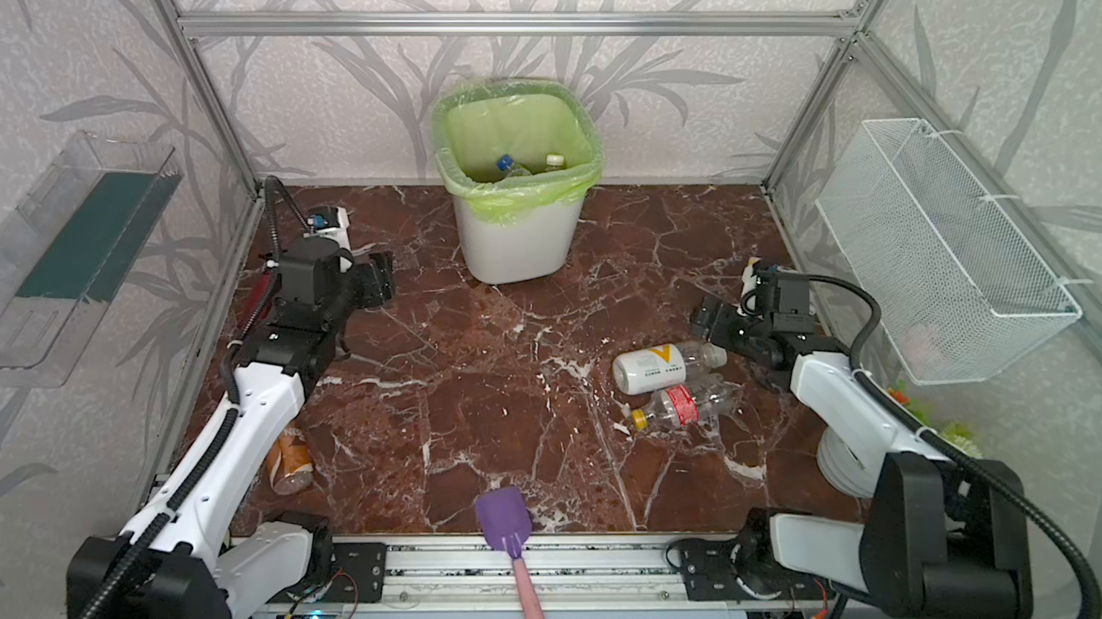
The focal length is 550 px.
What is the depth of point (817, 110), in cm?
110.2
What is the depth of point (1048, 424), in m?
0.671
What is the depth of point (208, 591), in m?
0.407
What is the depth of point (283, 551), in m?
0.596
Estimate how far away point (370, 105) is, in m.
1.129
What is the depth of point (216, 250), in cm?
115.1
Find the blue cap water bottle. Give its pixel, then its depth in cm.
(507, 162), 106.0 cm
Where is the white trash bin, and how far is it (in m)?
(533, 246), 1.058 m
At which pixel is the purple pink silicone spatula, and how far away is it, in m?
(506, 519), 0.788 m
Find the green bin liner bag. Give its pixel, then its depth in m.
(510, 151), 1.081 m
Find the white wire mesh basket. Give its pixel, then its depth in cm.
(976, 311), 61.9 cm
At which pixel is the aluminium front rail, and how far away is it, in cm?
(426, 574), 76.5 cm
